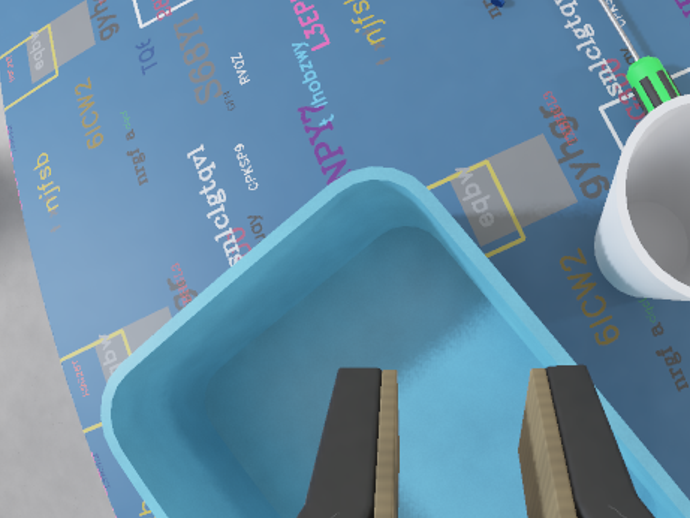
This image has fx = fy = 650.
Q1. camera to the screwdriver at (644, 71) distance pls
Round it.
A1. 27 cm.

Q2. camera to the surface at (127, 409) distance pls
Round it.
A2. 24 cm.

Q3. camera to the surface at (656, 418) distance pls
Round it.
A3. 26 cm.

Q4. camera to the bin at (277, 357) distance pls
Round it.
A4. 30 cm.

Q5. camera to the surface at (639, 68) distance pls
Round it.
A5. 27 cm.

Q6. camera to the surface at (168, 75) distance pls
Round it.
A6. 34 cm.

